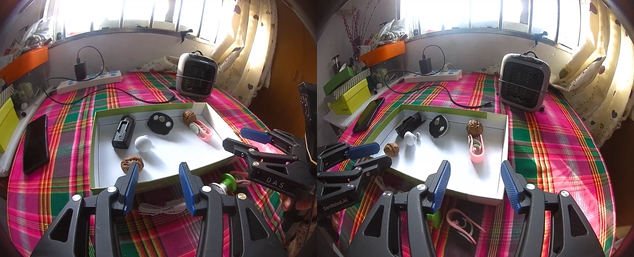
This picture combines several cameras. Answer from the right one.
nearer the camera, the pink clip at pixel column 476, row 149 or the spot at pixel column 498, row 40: the pink clip at pixel column 476, row 149
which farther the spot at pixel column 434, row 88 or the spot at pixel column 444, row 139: the spot at pixel column 434, row 88
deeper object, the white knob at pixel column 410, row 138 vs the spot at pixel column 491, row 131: the spot at pixel column 491, row 131
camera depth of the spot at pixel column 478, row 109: 11.1 in
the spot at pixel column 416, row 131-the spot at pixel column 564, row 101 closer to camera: the spot at pixel column 416, row 131
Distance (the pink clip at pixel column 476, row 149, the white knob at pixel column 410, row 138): 4.5 in
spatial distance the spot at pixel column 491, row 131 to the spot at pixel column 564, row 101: 13.8 in
